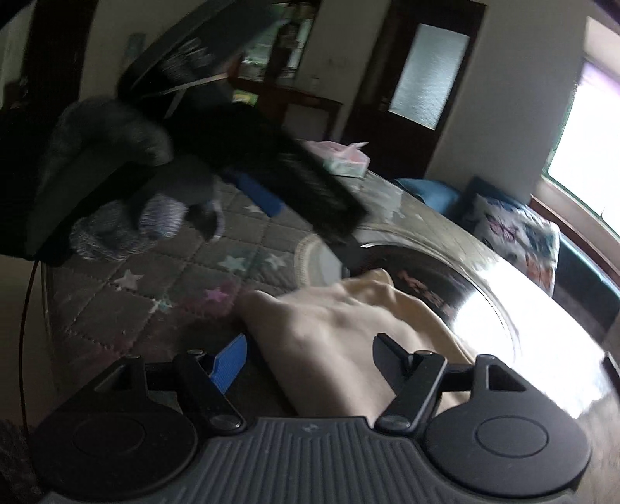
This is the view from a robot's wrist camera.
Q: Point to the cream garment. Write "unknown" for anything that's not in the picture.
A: (348, 329)
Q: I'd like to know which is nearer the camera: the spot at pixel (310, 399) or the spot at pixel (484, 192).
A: the spot at pixel (310, 399)
